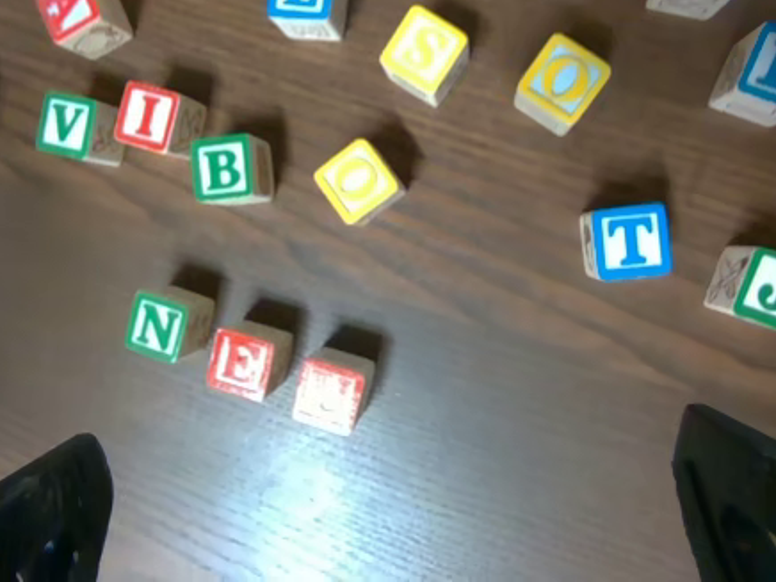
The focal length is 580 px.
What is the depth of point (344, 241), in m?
0.297
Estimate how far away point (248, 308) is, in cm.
30.8
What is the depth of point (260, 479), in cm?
31.0
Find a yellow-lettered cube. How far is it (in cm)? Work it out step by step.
Position in the image: (565, 80)
Edges: (533, 66), (590, 104)
Size in pixels = sqrt((590 - 533)**2 + (104 - 66)**2) = 69 px
Real size ~ 3.0 cm
Depth = focal length * real size / size in pixels = 580 * 3.0 / 69 = 25.2 cm
